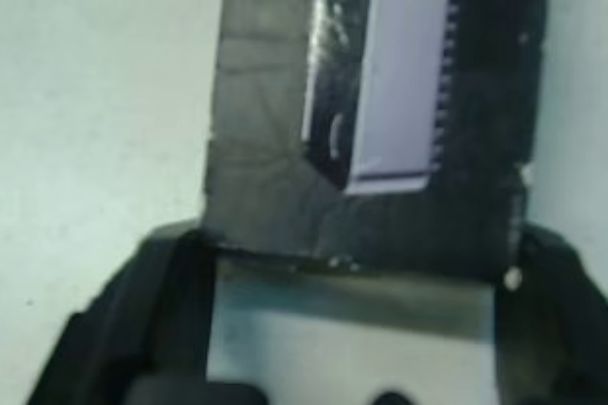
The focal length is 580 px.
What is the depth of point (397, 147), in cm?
9.6
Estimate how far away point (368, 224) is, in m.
0.095
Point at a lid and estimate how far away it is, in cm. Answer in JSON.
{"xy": [384, 8], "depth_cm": 9.8}
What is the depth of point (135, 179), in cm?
13.0
